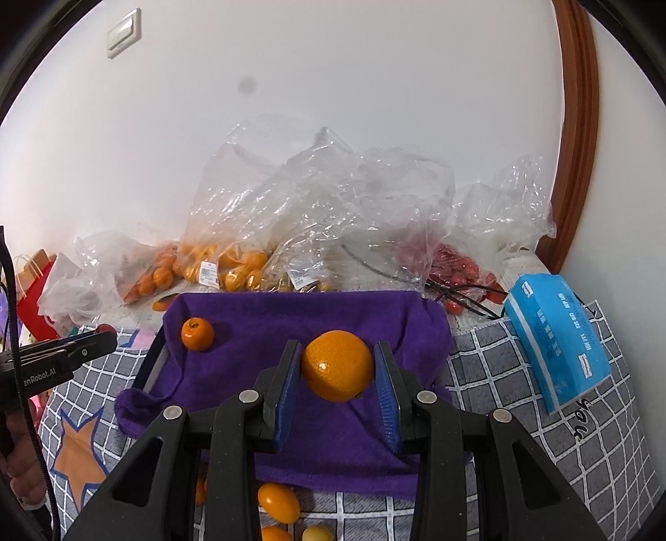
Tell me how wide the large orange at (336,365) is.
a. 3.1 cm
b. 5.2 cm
a. 3.1 cm
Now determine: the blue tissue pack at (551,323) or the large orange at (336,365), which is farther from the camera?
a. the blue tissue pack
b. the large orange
a. the blue tissue pack
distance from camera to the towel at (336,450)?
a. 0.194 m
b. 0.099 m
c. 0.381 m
a. 0.194 m
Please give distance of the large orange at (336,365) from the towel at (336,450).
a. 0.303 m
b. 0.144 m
b. 0.144 m
